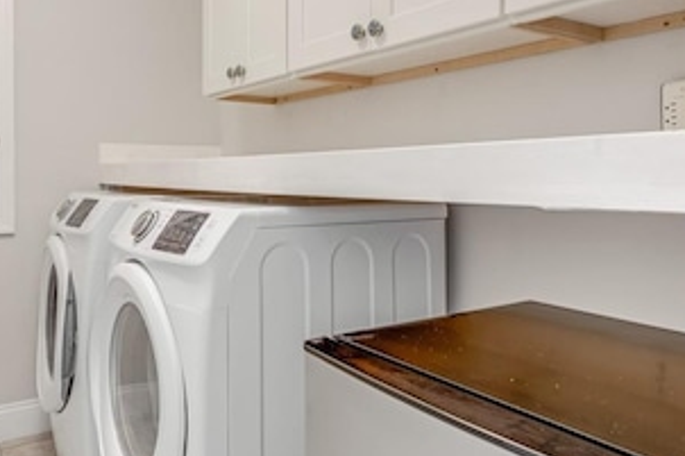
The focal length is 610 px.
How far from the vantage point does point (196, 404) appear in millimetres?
1123

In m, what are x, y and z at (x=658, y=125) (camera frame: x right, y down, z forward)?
(0.63, -0.21, 1.31)

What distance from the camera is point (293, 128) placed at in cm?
244

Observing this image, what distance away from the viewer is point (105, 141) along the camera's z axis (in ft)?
8.24

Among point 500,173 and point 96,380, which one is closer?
point 500,173

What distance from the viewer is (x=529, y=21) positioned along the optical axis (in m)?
1.29

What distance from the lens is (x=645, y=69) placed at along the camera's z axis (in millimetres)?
1348

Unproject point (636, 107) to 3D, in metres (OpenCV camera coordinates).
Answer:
(0.61, -0.26, 1.36)

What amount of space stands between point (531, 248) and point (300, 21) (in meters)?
0.94

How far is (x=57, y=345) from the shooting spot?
1821 mm

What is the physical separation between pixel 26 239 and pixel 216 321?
5.20 ft

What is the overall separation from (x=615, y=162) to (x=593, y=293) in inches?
29.7

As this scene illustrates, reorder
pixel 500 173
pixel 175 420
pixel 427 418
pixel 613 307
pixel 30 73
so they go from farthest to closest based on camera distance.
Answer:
pixel 30 73, pixel 613 307, pixel 175 420, pixel 500 173, pixel 427 418

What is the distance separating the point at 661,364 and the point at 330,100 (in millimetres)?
1573

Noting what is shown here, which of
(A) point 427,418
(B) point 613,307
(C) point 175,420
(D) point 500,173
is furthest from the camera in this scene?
(B) point 613,307

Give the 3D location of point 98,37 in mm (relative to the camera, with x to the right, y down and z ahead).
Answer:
(-1047, -815, 2470)

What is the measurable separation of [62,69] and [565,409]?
2335mm

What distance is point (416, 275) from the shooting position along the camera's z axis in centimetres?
148

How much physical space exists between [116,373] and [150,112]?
4.83ft

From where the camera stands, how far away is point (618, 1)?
1.18 m

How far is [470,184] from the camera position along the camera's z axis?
0.91m

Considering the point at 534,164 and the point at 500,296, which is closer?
the point at 534,164
